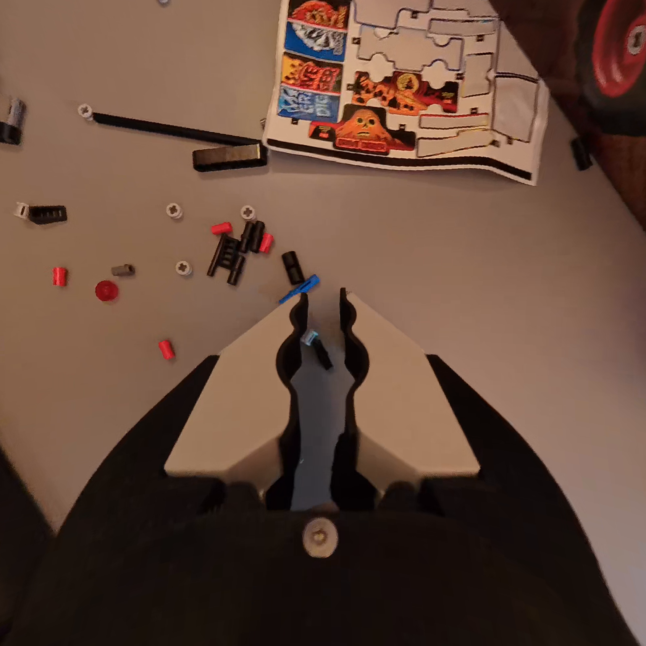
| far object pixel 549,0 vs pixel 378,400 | Pixel 549,0 |
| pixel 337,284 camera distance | 163 mm |
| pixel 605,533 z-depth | 154 mm |
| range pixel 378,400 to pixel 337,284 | 94 mm |
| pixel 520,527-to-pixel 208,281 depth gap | 112 mm |
